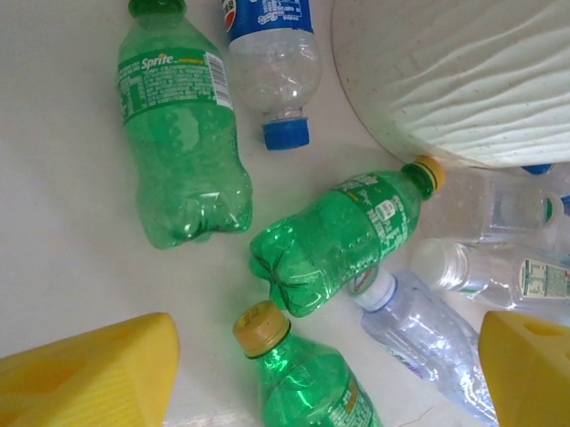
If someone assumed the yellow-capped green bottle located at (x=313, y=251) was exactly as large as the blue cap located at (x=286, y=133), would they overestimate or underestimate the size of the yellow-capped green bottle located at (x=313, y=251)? underestimate
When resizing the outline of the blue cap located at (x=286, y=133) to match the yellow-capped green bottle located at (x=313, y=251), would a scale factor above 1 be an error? no
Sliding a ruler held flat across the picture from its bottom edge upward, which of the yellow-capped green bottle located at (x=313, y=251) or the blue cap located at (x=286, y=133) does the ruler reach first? the yellow-capped green bottle
